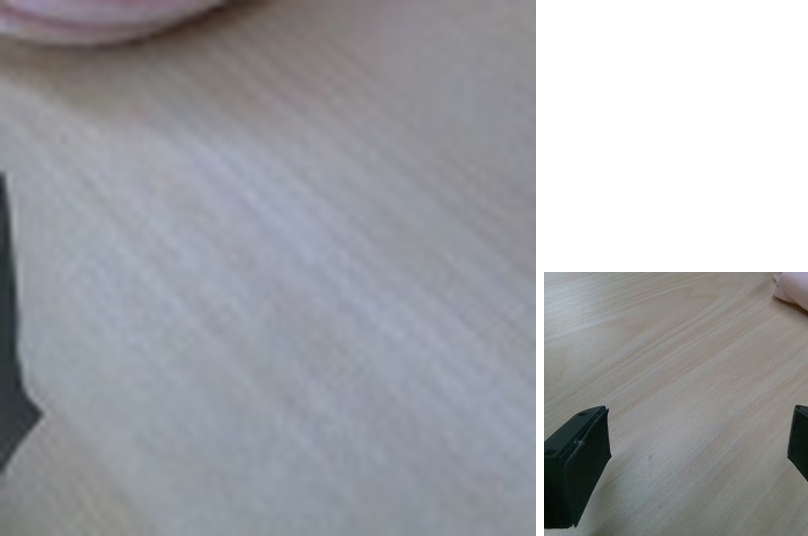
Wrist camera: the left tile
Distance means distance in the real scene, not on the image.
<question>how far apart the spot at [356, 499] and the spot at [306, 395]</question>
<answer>1.3 cm.</answer>
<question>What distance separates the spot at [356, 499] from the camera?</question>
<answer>12.7 cm.</answer>
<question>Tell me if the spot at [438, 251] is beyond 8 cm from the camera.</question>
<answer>Yes.</answer>
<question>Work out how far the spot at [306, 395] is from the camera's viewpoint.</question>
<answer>13.4 cm.</answer>
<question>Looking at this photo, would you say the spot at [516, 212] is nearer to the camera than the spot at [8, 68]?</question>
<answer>Yes.</answer>
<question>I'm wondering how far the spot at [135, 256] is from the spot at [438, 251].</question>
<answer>3.7 cm.</answer>
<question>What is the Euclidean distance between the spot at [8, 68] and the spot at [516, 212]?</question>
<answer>7.3 cm.</answer>
